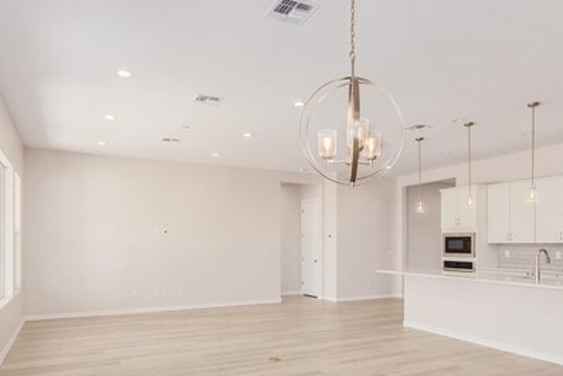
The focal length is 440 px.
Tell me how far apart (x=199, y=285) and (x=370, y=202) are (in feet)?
14.6

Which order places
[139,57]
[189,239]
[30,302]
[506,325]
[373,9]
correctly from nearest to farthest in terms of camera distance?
[373,9]
[139,57]
[506,325]
[30,302]
[189,239]

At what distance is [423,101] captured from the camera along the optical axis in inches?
200

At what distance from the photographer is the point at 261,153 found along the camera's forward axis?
797cm

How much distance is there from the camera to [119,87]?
4662 millimetres

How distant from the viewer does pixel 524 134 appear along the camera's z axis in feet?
21.2

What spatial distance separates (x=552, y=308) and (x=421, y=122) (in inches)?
109

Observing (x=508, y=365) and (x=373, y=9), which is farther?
(x=508, y=365)

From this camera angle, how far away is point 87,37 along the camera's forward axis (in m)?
3.54

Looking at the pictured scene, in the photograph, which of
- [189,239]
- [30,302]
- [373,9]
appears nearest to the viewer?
[373,9]

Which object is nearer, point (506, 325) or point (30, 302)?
point (506, 325)

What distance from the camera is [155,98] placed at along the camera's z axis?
5.01 meters

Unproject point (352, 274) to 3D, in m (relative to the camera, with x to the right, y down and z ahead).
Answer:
(1.64, 2.02, 9.91)

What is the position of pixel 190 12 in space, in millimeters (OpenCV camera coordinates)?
(-626, -1201, 3159)

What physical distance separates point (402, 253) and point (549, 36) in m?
7.44

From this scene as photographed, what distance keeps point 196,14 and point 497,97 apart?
3434 mm

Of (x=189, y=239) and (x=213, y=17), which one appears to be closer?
(x=213, y=17)

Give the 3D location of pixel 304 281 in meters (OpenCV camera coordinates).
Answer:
(0.58, 2.40, 10.91)

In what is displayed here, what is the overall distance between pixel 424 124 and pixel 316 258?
17.2ft

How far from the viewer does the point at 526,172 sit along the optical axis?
759 centimetres

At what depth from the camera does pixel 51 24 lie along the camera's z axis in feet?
11.0

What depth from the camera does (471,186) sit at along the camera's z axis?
7964mm

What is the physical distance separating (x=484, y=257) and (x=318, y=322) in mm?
3396
